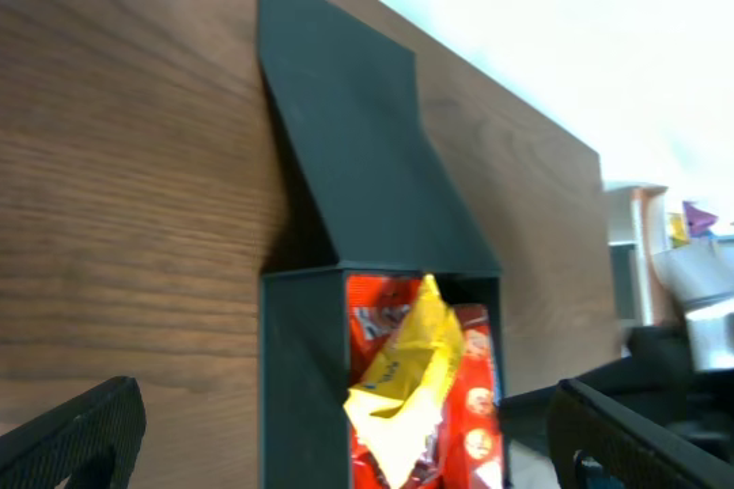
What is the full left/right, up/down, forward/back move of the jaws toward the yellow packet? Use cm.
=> right by 3, down by 11, forward by 11
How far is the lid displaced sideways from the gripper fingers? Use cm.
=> right by 4
